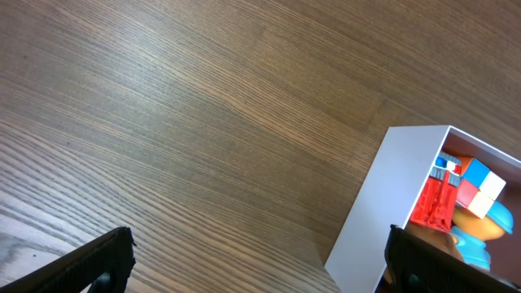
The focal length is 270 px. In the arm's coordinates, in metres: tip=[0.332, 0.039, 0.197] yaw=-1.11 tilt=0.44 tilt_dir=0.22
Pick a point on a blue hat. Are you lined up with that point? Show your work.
Blue hat: at (500, 215)
Spot straight below the gripper: (239, 170)
Gap right in the picture ≈ 0.289 m
Gap up in the picture ≈ -0.046 m
Picture right, in the arm's axes = (cos(yaw), sin(yaw)) = (cos(-1.11), sin(-1.11)) = (0.445, -0.896)
Picture up, in the arm's axes = (-sin(yaw), cos(yaw)) = (0.896, 0.445)
Move = gap right × picture right + gap up × picture up = 0.289 × (0.445, -0.896) + (-0.046) × (0.896, 0.445) = (0.087, -0.279) m
New position = tip + move = (0.332, 0.039) + (0.087, -0.279) = (0.419, -0.240) m
Distance to move = √(0.087² + (-0.279)²) = 0.292 m
Lined up (within 0.02 m)? 0.292 ≥ 0.02, so no
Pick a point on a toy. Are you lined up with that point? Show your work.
Toy: at (475, 230)
Spot straight below the gripper: (239, 170)
Gap right in the picture ≈ 0.269 m
Gap up in the picture ≈ -0.067 m
Picture right, in the arm's axes = (cos(yaw), sin(yaw)) = (cos(-1.11), sin(-1.11)) = (0.445, -0.896)
Picture up, in the arm's axes = (-sin(yaw), cos(yaw)) = (0.896, 0.445)
Move = gap right × picture right + gap up × picture up = 0.269 × (0.445, -0.896) + (-0.067) × (0.896, 0.445) = (0.060, -0.271) m
New position = tip + move = (0.332, 0.039) + (0.060, -0.271) = (0.392, -0.232) m
Distance to move = √(0.060² + (-0.271)²) = 0.278 m
Lined up (within 0.02 m)? 0.278 ≥ 0.02, so no
